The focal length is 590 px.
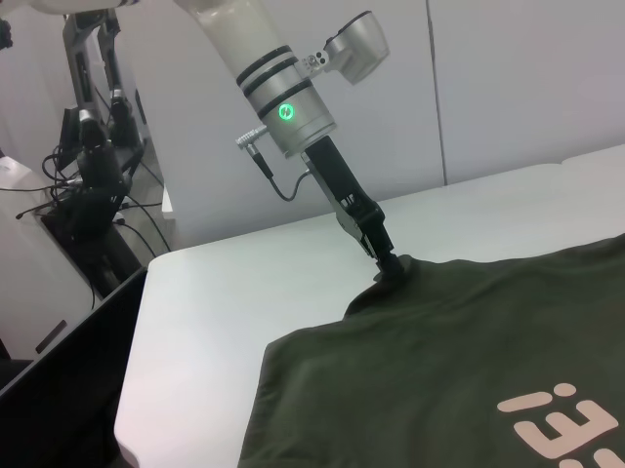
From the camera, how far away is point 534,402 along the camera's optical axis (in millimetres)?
389

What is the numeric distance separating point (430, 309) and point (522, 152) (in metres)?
0.47

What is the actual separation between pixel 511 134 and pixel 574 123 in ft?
0.33

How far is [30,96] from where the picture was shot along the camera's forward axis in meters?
2.78

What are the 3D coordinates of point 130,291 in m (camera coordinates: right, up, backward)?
(-0.231, -0.067, -0.733)

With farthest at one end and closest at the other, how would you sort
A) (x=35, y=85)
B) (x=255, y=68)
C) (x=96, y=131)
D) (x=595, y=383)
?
(x=35, y=85)
(x=96, y=131)
(x=255, y=68)
(x=595, y=383)

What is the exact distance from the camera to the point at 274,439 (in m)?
0.40

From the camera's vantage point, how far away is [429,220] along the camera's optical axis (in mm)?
741

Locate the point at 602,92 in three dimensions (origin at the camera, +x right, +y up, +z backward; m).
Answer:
(0.418, 0.214, -0.880)

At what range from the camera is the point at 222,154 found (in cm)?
82.5

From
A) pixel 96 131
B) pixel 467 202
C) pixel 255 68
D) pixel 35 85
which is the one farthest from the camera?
pixel 35 85

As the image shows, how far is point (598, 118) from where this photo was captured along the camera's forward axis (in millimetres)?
893

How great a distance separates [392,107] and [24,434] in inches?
23.57

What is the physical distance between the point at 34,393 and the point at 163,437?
0.21m

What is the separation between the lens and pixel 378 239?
574 mm

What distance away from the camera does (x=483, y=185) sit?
2.716 ft

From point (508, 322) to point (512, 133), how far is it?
0.47m

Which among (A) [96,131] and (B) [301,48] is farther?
(A) [96,131]

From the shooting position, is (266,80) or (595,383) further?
(266,80)

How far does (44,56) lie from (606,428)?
9.657ft

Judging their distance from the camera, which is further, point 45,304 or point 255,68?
point 45,304

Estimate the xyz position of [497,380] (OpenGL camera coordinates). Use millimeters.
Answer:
(125, -101, -415)

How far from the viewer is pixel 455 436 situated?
0.37 metres
